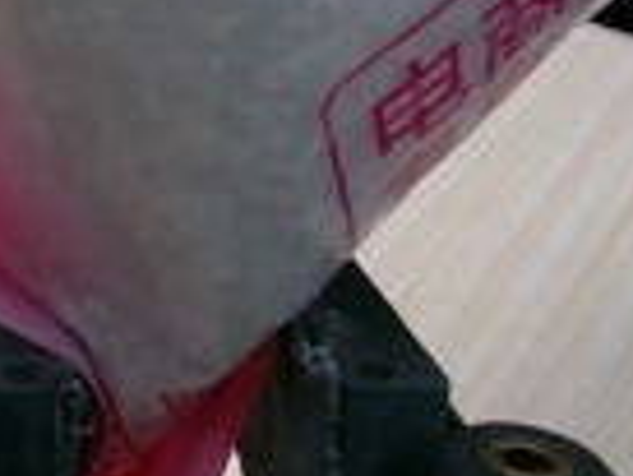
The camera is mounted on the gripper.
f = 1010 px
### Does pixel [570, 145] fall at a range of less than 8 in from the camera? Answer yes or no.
No

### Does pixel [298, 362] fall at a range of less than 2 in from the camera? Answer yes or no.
No

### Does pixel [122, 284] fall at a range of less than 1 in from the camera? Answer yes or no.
No

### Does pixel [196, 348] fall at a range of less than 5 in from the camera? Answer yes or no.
Yes

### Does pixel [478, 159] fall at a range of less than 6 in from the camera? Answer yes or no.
No

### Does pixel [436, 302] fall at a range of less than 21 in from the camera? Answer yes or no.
Yes

